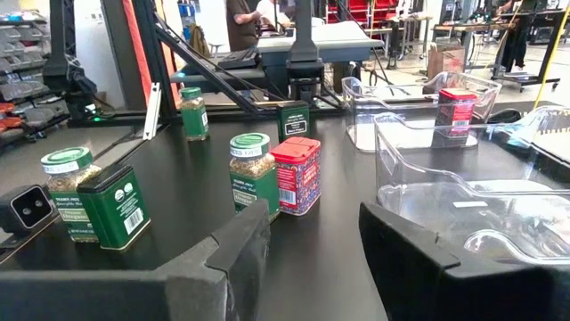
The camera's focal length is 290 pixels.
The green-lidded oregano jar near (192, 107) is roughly 54 millimeters across.
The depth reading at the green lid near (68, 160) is 310 millimeters.
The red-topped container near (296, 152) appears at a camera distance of 355 millimeters.
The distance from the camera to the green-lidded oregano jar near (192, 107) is 638 millimeters.
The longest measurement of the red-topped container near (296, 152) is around 102 millimeters.
